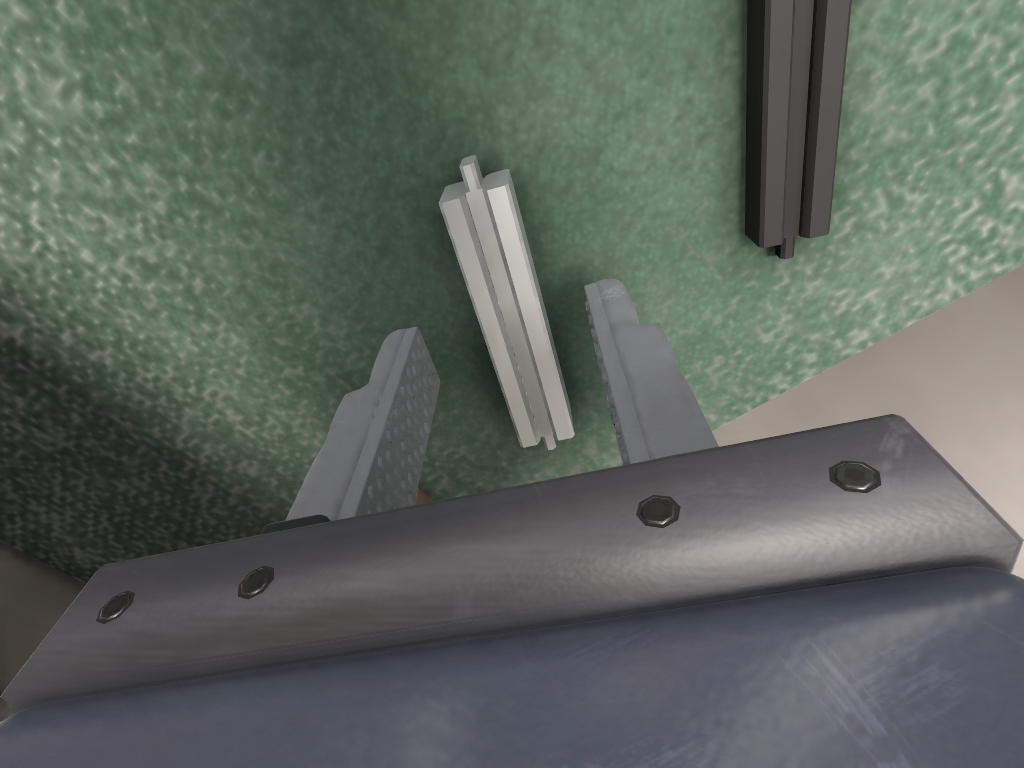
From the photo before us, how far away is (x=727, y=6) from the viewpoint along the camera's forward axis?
140 millimetres

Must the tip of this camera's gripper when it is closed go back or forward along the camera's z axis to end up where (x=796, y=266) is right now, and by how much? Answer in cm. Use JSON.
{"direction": "forward", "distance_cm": 2.4}

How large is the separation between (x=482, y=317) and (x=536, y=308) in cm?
1.7

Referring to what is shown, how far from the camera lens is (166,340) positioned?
0.643 ft

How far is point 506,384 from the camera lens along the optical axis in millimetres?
182

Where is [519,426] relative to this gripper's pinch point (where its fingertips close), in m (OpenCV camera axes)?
(0.004, 0.029, 0.036)

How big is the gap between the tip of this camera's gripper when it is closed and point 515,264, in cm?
2.1

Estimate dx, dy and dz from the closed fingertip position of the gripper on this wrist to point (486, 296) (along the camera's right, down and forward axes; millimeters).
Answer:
(-7, -13, 9)

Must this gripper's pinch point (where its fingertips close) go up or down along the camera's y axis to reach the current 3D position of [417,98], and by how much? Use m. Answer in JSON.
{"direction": "up", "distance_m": 0.067}

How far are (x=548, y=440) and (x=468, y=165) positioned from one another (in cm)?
10.0

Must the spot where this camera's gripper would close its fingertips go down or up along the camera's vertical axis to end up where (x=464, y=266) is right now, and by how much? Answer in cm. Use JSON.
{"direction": "up", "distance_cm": 2.1}

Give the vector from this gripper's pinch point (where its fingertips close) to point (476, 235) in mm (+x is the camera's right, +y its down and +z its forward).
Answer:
(-9, -29, 0)

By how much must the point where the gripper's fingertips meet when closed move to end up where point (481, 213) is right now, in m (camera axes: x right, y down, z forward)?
(-0.008, -0.035, -0.001)

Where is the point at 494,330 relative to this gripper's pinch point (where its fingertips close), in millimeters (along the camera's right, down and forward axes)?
(-4, -3, 15)

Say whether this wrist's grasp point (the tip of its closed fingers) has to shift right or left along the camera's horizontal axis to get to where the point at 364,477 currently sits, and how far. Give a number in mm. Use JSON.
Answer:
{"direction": "left", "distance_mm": 27}

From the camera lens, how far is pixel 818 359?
0.199 m

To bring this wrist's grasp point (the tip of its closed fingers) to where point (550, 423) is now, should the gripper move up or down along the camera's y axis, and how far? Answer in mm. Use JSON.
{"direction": "down", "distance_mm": 28}

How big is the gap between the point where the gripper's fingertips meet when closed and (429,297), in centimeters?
4.4

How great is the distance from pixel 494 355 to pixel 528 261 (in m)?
0.033

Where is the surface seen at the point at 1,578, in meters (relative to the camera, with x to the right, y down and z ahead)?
(-0.248, 0.094, 0.262)
